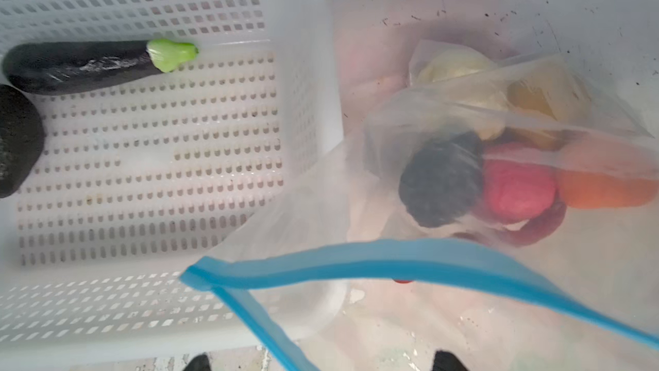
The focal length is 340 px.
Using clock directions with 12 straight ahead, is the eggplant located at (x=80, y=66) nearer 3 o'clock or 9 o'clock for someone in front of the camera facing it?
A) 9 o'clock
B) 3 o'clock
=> B
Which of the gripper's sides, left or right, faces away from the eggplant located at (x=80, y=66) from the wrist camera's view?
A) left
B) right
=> B
